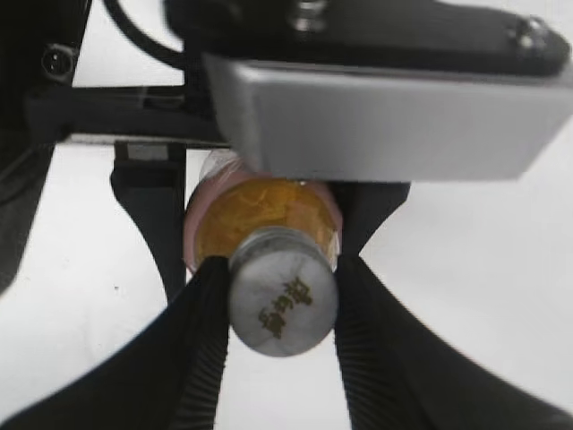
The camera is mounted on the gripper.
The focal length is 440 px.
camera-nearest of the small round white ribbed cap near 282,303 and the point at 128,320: The small round white ribbed cap near 282,303.
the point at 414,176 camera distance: 9.4 cm.
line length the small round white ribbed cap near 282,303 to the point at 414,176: 4.5 cm.
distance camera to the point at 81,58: 28.5 cm.
